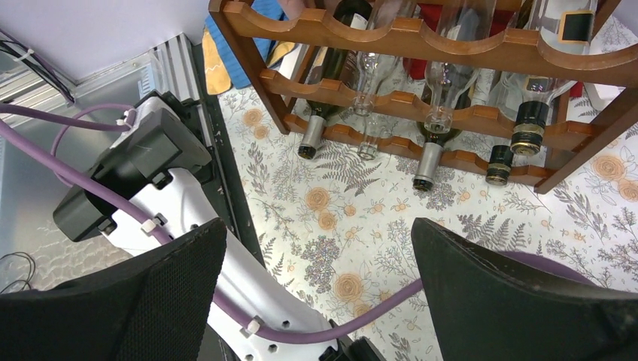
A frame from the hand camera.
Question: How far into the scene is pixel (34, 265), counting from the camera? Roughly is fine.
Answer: Around 59 cm

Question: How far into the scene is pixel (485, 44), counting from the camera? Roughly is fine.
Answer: Around 29 cm

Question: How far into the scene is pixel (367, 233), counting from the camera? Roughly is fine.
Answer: Around 50 cm

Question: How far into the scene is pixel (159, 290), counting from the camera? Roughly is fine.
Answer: Around 9 cm

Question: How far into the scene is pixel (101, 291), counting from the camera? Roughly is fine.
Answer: Around 7 cm

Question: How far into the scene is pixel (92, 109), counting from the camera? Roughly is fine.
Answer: Around 66 cm

